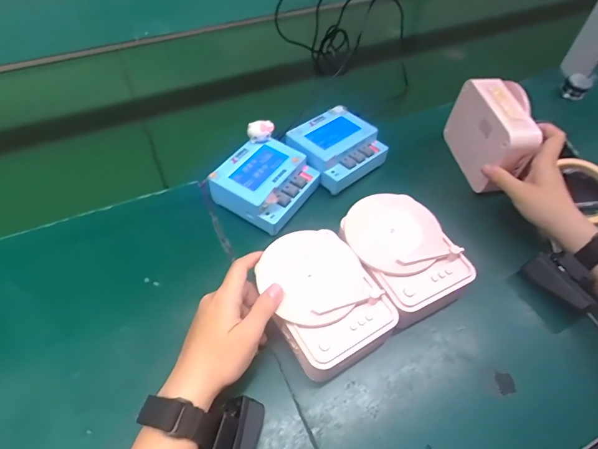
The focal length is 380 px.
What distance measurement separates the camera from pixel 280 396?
1.151 ft

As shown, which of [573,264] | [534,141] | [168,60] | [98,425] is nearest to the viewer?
[98,425]

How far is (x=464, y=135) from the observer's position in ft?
1.717

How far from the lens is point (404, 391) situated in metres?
0.357

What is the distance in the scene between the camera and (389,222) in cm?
43.8

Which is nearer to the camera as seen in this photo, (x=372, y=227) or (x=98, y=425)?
(x=98, y=425)

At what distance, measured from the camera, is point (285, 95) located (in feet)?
2.302

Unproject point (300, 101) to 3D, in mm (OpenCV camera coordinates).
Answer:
(3, -230, 710)

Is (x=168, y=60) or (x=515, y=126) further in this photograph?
(x=168, y=60)

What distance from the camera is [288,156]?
0.472 metres

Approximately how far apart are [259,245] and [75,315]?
0.203m

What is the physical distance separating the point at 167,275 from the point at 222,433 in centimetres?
18.4

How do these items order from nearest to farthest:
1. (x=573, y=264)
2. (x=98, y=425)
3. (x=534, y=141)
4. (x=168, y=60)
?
(x=98, y=425) < (x=573, y=264) < (x=534, y=141) < (x=168, y=60)

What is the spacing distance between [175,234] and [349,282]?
0.705ft

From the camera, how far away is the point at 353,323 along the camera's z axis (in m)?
0.348

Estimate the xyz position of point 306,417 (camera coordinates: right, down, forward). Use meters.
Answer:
(0.007, 0.173, 0.341)

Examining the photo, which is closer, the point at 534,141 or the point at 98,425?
the point at 98,425

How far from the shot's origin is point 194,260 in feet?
1.418

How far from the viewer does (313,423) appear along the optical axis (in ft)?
1.109

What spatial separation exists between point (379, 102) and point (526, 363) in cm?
48.8

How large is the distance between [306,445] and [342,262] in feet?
0.547

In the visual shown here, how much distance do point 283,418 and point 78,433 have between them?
0.579 feet

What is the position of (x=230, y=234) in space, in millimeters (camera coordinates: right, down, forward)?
(-82, 12, 455)
